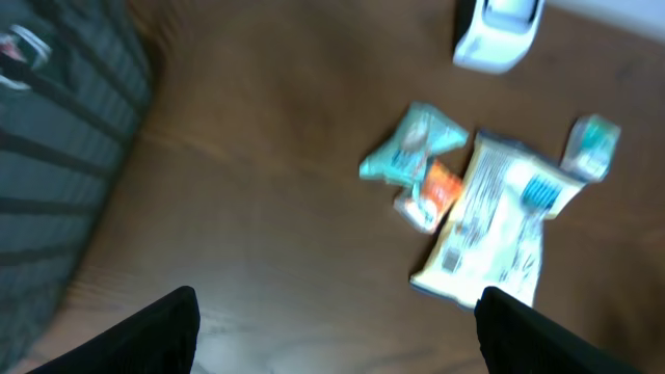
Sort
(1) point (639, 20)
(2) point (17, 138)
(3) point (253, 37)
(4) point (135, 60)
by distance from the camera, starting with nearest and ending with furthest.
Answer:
(2) point (17, 138) < (4) point (135, 60) < (3) point (253, 37) < (1) point (639, 20)

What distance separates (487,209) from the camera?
15.21 inches

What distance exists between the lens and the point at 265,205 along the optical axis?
0.40 m

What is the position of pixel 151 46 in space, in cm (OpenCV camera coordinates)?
(-21.7, -16.6, 39.4)

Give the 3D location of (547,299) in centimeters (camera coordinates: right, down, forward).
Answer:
(28.2, 15.0, 44.4)

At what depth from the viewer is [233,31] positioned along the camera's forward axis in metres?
0.41

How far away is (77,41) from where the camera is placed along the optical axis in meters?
0.21

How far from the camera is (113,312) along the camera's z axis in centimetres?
35.2

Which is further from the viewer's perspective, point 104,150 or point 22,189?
point 104,150

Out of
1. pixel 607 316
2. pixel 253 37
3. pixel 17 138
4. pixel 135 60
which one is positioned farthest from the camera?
pixel 607 316

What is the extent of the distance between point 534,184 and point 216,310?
15.34 inches

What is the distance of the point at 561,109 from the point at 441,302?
332 mm

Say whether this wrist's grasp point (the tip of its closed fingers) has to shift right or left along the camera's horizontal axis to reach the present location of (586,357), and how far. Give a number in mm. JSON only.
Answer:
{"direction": "right", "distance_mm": 45}

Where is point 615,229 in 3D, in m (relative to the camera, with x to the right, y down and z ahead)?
(0.401, 0.060, 0.478)

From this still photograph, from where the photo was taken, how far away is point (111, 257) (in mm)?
359

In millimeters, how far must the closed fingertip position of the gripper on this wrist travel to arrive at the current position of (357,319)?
328

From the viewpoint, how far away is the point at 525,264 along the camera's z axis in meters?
0.36

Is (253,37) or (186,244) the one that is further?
(253,37)

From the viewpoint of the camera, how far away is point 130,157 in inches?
14.72

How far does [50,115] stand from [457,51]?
0.44 meters

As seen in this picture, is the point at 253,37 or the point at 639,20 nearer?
the point at 253,37

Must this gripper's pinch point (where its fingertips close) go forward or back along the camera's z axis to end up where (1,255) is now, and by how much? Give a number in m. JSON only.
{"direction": "forward", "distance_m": 0.114}

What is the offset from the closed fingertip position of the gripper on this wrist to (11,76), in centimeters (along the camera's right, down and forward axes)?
(-16.1, -8.9, 7.2)

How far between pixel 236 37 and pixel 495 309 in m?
0.43

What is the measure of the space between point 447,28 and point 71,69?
44.1cm

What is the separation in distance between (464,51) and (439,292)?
0.31 m

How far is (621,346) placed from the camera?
1.494ft
